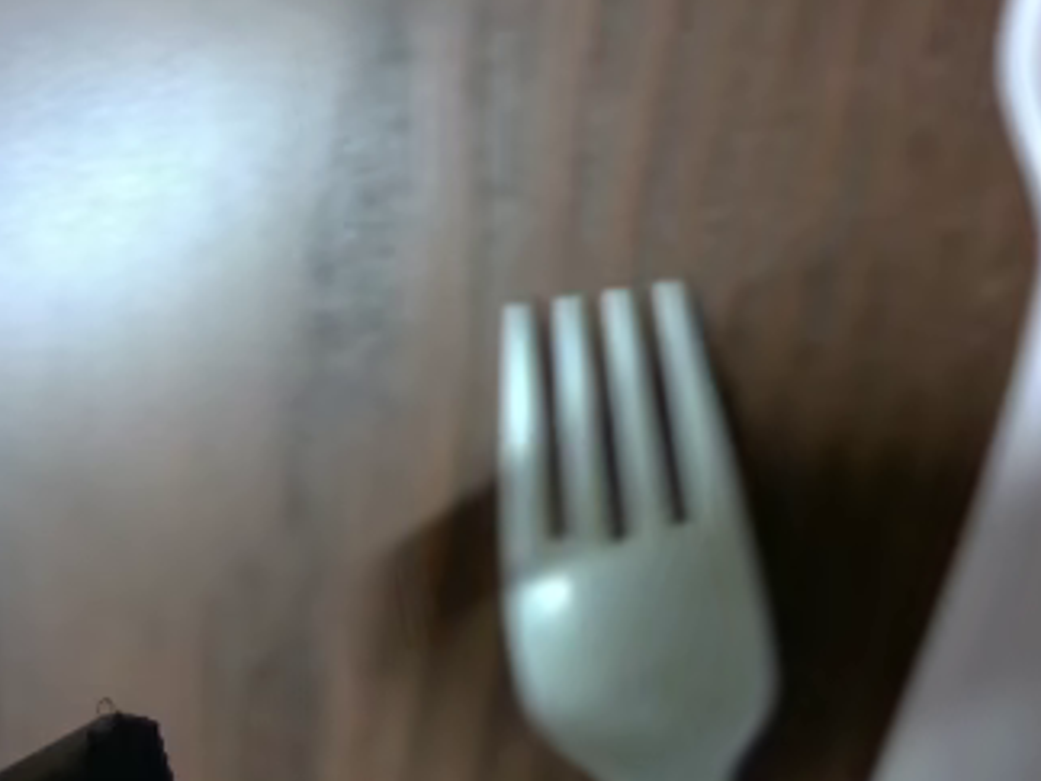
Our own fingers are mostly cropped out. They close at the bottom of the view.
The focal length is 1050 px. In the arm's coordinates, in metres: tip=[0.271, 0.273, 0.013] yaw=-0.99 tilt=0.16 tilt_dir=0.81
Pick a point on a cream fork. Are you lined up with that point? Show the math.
Cream fork: at (634, 599)
Spot straight below the gripper: (606, 665)
Error right in the image ≈ 0.003 m
Error up in the image ≈ 0.008 m
Image right, in the arm's axes = (cos(yaw), sin(yaw)) = (cos(-0.99), sin(-0.99)) = (0.549, -0.836)
Image up, in the arm's axes = (-sin(yaw), cos(yaw)) = (0.836, 0.549)
Move = error right · image right + error up · image up = 0.003 · (0.549, -0.836) + 0.008 · (0.836, 0.549) = (0.008, 0.002) m
Target = tip + move = (0.271, 0.273) + (0.008, 0.002) = (0.279, 0.275) m
Length of the move = √(0.008² + 0.002²) = 0.008 m
Lined up (within 0.02 m)? 0.008 < 0.02, so yes
